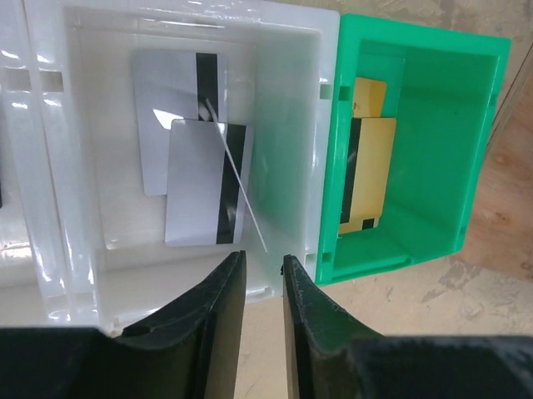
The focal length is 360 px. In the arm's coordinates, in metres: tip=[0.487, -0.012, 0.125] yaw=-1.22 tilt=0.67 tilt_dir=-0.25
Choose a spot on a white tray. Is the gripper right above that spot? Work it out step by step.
White tray: pixel (291, 125)
Spot straight below the gripper: (205, 196)
Gap right in the picture ≈ 0.035 m
Gap up in the picture ≈ 0.050 m
Picture right, in the arm's axes = (cos(yaw), sin(yaw)) = (cos(-1.22), sin(-1.22)) = (0.344, -0.939)
Picture up, in the arm's axes = (-sin(yaw), cos(yaw)) = (0.939, 0.344)
Move = gap right · picture right + gap up · picture up = 0.035 · (0.344, -0.939) + 0.050 · (0.939, 0.344) = (0.059, -0.016) m
Target = tip + move = (0.487, -0.012) + (0.059, -0.016) = (0.546, -0.028) m
Length of the move = √(0.059² + (-0.016)²) = 0.061 m
Lined up (within 0.02 m)? 0.061 ≥ 0.02, so no
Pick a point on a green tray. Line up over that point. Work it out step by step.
Green tray: pixel (432, 141)
Spot straight below the gripper: (205, 196)
Gap right in the picture ≈ 0.155 m
Gap up in the picture ≈ 0.034 m
Picture right, in the arm's axes = (cos(yaw), sin(yaw)) = (cos(-1.22), sin(-1.22)) = (0.344, -0.939)
Picture up, in the arm's axes = (-sin(yaw), cos(yaw)) = (0.939, 0.344)
Move = gap right · picture right + gap up · picture up = 0.155 · (0.344, -0.939) + 0.034 · (0.939, 0.344) = (0.085, -0.134) m
Target = tip + move = (0.487, -0.012) + (0.085, -0.134) = (0.572, -0.146) m
Length of the move = √(0.085² + (-0.134)²) = 0.159 m
Lined up to begin with (within 0.02 m)? 0.159 ≥ 0.02, so no
